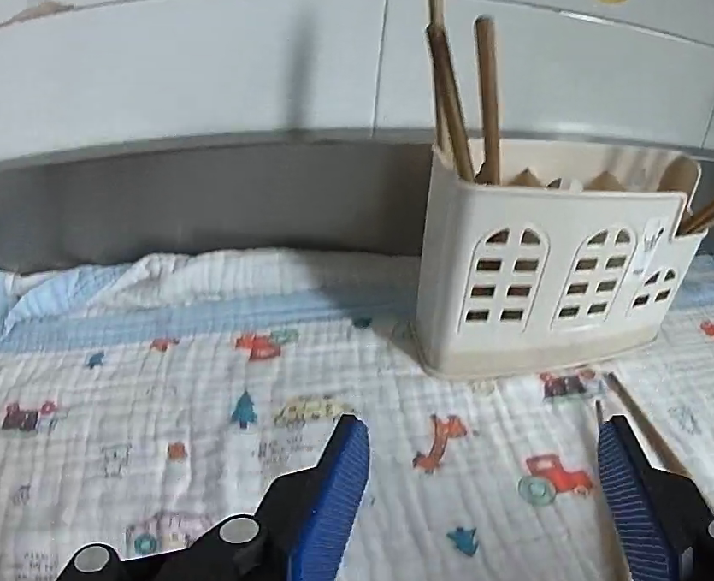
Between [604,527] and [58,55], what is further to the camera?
[58,55]

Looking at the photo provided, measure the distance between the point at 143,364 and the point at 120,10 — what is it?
0.246 metres

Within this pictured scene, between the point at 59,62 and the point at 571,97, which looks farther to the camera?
the point at 571,97

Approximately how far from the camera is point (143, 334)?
36.7 centimetres

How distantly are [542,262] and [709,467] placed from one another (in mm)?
175

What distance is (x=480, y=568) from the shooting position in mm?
235

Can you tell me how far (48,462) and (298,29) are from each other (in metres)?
0.328

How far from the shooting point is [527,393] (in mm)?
331

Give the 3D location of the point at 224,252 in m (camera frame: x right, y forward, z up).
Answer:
(-0.101, 0.388, 0.028)

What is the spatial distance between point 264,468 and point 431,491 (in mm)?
94

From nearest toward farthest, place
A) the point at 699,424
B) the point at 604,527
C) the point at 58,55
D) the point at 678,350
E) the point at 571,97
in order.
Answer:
the point at 604,527 < the point at 699,424 < the point at 58,55 < the point at 678,350 < the point at 571,97

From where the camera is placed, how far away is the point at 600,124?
16.20 inches

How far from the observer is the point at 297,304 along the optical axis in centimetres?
39.3

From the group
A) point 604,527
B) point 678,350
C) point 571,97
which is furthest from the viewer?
point 571,97

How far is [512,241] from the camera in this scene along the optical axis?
27.7 cm

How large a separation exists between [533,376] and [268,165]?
0.240m

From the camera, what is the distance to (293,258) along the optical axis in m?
0.399

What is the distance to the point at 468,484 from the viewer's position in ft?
0.903

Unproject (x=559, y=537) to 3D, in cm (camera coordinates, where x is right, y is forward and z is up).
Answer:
(10.2, 24.5, -13.4)

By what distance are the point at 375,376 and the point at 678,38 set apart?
385 millimetres

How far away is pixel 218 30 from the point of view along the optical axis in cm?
33.4

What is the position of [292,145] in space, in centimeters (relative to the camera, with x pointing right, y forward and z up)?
(-4.9, 36.7, 10.3)

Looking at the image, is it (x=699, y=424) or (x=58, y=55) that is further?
(x=58, y=55)
